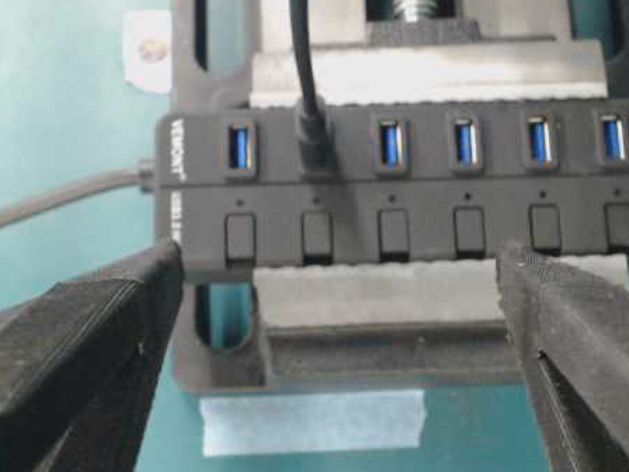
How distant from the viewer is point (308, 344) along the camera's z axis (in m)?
0.246

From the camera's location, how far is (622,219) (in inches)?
9.72

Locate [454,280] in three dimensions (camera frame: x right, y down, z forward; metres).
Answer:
(0.037, 0.012, 0.243)

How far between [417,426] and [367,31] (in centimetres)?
12.3

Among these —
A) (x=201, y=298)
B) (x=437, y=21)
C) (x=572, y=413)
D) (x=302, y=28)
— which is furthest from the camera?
(x=201, y=298)

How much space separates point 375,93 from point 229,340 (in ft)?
0.312

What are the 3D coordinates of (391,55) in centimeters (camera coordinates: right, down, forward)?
(2.2, -5.1, 26.0)

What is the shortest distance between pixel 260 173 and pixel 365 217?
3.1cm

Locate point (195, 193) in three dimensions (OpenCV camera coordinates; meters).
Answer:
(-0.032, -0.012, 0.248)

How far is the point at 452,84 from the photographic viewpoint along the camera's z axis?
0.258 metres

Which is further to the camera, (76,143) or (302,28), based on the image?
(76,143)

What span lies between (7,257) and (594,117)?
0.191 m

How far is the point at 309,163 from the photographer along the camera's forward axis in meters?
0.247

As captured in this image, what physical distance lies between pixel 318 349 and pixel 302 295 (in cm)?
1.6

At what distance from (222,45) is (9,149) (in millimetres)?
81

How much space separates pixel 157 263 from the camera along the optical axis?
0.141 meters

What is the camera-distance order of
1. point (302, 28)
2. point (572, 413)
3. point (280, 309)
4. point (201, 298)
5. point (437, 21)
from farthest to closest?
point (201, 298) > point (437, 21) > point (280, 309) > point (302, 28) > point (572, 413)

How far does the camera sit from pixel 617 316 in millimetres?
111

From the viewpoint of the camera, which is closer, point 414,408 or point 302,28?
point 302,28

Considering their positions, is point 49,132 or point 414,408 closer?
point 414,408

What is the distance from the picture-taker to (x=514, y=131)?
252 mm

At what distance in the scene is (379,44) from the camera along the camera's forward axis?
0.265 m

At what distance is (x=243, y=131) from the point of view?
25.4cm
